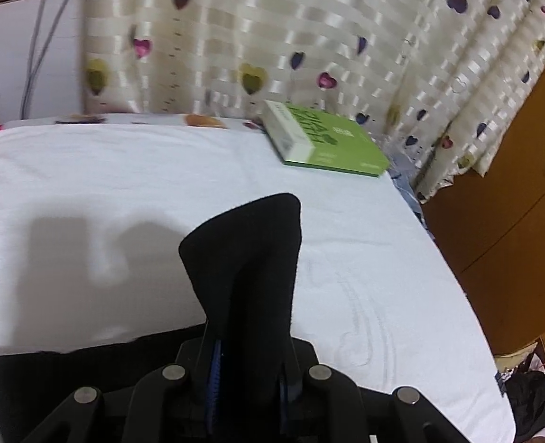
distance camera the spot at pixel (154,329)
0.216 meters

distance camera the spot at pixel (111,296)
0.218 meters

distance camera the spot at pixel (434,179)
0.943 meters

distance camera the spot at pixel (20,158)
0.262 meters

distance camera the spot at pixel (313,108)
0.682 meters

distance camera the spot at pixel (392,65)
0.628 meters

